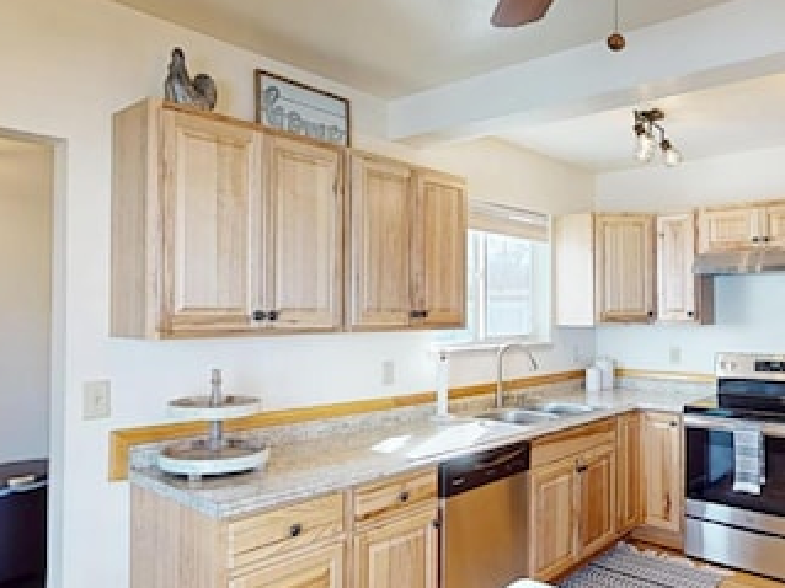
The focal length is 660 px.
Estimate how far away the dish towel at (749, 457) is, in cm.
355.1
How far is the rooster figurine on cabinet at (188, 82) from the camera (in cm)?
221.9
